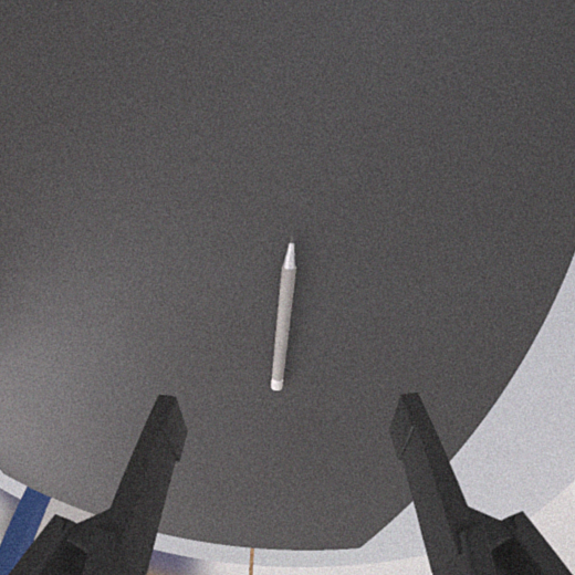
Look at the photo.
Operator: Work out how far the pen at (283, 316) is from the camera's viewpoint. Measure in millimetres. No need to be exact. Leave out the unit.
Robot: 175
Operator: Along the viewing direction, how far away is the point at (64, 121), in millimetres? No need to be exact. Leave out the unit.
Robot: 127
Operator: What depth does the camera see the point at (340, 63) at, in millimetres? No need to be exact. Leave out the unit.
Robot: 120
